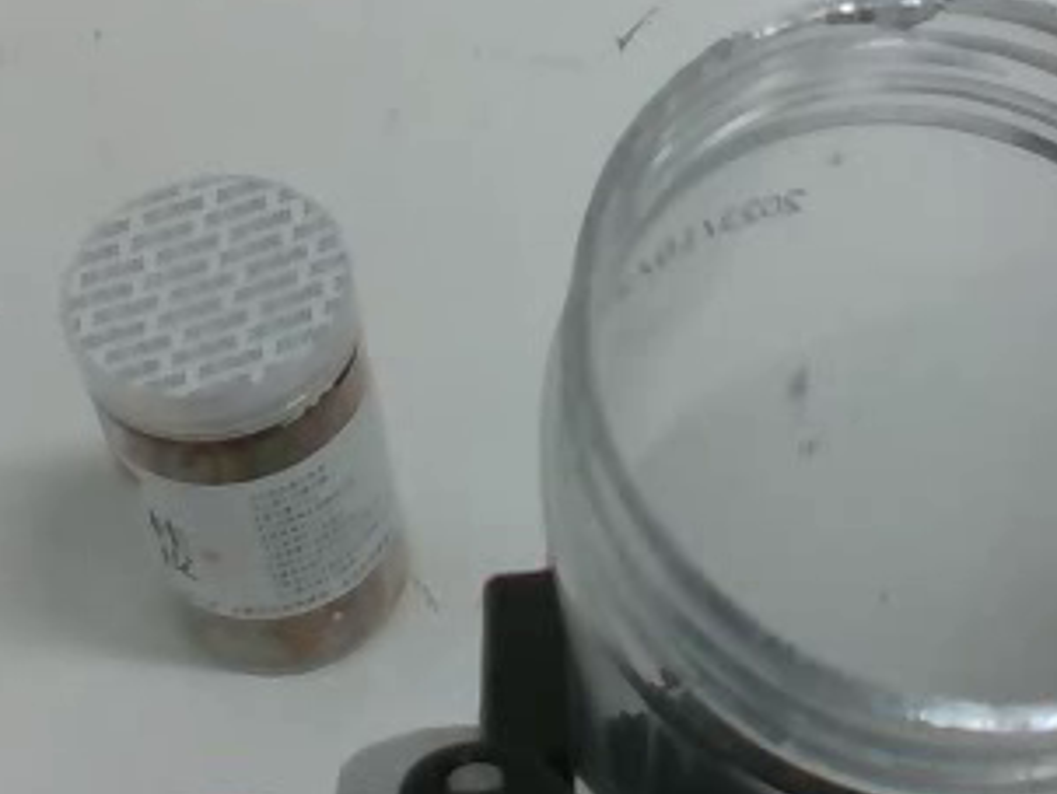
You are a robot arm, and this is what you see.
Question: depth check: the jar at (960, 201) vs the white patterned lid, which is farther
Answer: The white patterned lid

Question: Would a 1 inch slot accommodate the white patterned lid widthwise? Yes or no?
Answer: No

